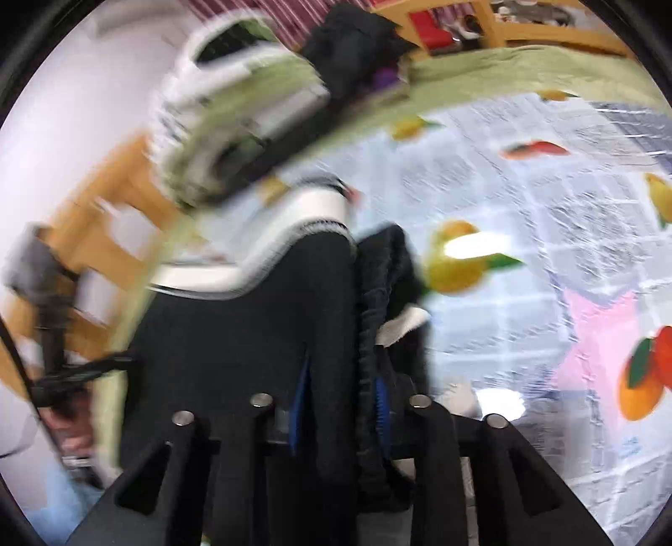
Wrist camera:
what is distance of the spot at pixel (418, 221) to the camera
20.7 centimeters
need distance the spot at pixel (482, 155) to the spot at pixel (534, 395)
23.1 centimeters
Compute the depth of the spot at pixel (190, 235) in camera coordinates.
57.0 centimeters
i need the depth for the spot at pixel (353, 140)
40.2 centimeters
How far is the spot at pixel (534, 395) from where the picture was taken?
10.1 centimeters
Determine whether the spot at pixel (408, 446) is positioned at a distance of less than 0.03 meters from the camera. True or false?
false
